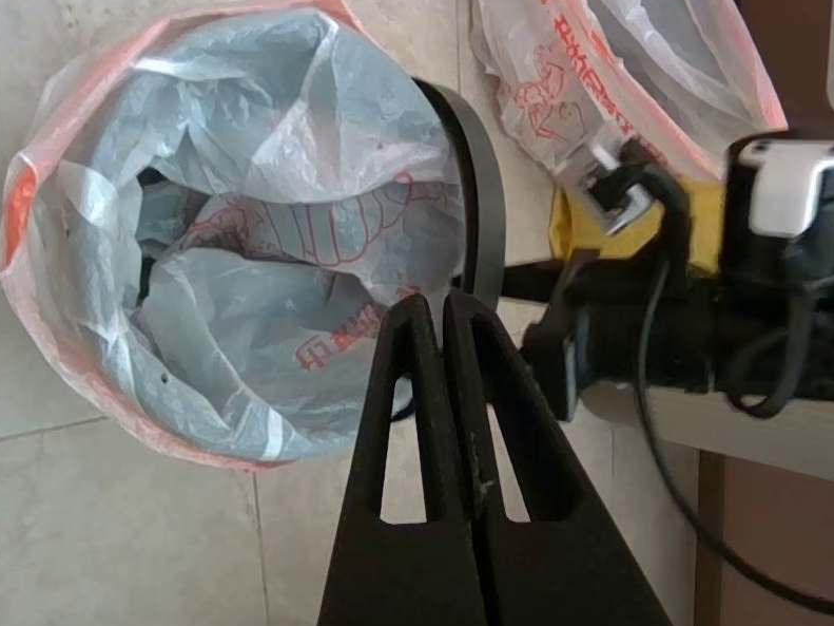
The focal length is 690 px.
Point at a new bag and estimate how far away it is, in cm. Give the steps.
Position in the image: (255, 167)
Edge pixels: (68, 385), (405, 72)
Apparent span = sqrt((405 - 68)^2 + (385 - 72)^2) = 460 px
Physical span ≈ 25.0 cm
Depth = focal length * physical span / apparent span = 690 * 25.0 / 460 = 37.5 cm
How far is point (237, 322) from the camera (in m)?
0.42
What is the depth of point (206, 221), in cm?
47.2
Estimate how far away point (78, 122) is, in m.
0.30
